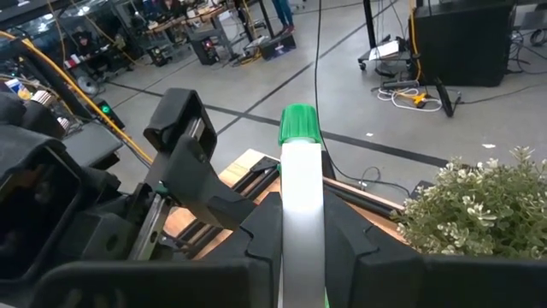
Does the spot at pixel (447, 245) or the spot at pixel (225, 72) sit farther from the camera? Tell me briefly. -> The spot at pixel (225, 72), it's more distant.
Does the spot at pixel (532, 118) or the spot at pixel (226, 28) sit farther from the camera? Tell me briefly. -> The spot at pixel (226, 28), it's more distant.
Does the spot at pixel (486, 18) or the spot at pixel (243, 79) sit farther from the camera? Tell me briefly. -> The spot at pixel (243, 79), it's more distant.
Need depth of the spot at pixel (262, 79) from the camera. Tell me briefly. -> Roughly 13 ft.
Length of the straight line joining the spot at pixel (486, 18) and the spot at pixel (225, 72)? Tell me briefly. -> Best guess: 12 ft.
how far the spot at pixel (532, 118) from the spot at pixel (447, 245)
Tell me briefly. -> Close to 7 ft.
